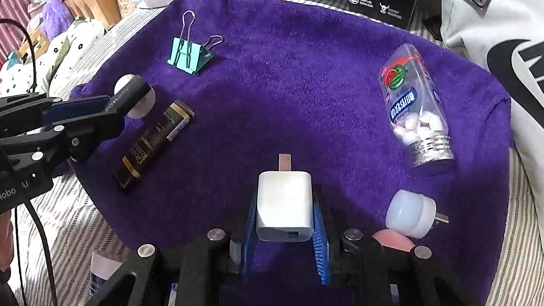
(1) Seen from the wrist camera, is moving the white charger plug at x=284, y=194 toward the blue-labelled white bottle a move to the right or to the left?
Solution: Right
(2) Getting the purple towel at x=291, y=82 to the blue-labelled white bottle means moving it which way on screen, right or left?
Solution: Right
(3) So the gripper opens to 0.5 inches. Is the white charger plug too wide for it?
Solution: Yes
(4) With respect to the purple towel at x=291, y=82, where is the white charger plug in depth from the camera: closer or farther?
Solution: Closer
